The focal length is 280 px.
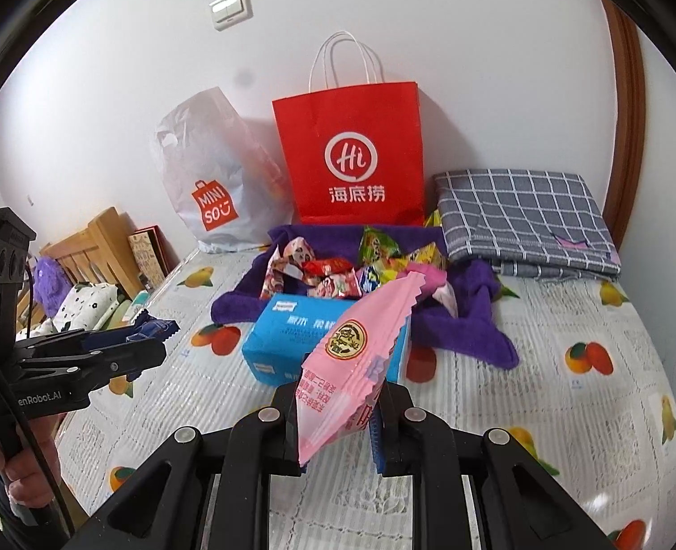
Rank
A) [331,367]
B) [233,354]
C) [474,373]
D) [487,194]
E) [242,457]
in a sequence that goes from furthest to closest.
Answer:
1. [487,194]
2. [233,354]
3. [474,373]
4. [331,367]
5. [242,457]

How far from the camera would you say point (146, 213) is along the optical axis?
2.438 ft

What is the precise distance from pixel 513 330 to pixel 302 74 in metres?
0.551

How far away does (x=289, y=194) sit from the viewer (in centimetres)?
52.3

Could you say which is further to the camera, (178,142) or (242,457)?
(178,142)

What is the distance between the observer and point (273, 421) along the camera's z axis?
7.4cm

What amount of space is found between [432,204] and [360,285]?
0.264m

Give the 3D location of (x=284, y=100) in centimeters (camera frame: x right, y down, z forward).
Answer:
(-8.6, -27.9, 37.2)

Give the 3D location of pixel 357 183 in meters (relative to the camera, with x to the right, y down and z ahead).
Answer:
(0.031, -0.151, 0.438)

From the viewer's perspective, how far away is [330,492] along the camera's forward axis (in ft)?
0.577

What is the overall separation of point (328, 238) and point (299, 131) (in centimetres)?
19.4

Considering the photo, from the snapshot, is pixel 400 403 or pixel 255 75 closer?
pixel 400 403

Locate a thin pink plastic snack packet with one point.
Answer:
(359, 354)

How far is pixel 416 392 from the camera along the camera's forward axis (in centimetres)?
24.8

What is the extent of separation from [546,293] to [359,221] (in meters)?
0.332

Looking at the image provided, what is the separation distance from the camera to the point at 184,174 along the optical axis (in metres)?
0.439

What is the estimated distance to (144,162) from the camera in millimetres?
621

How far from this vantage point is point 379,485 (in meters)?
0.177
